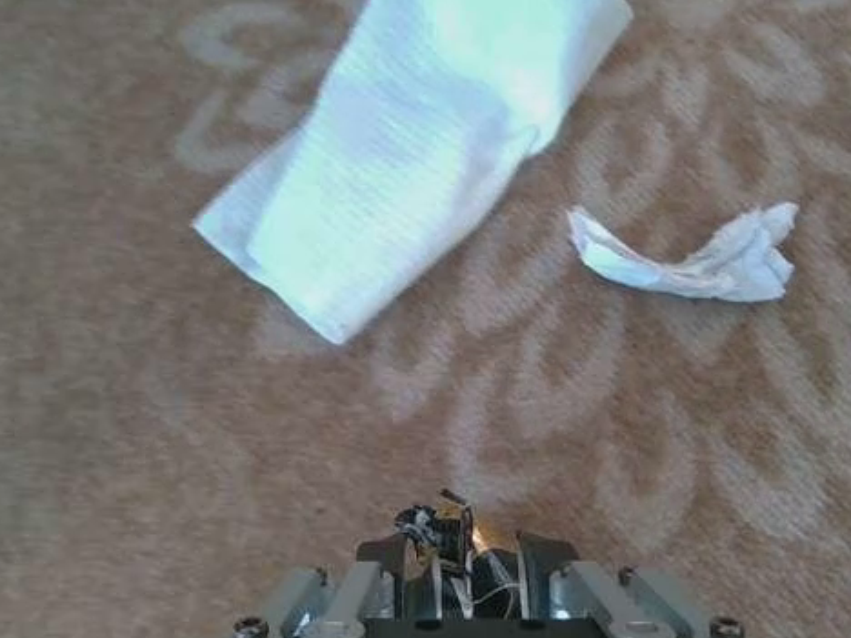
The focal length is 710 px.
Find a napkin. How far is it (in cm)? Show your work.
Position in the image: (410, 135)
Edges: (333, 63), (505, 188)
Apparent span = √((505 − 333)² + (188 − 63)²) = 213 px
Real span ≈ 8.3 cm
Distance from the camera = focal length × real span / apparent span = 710 × 8.3 / 213 = 27.7 cm
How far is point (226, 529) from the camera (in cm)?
25.9
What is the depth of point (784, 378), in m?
0.25
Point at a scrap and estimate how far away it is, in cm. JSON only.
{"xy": [735, 275], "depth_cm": 25.0}
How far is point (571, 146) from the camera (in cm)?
28.5
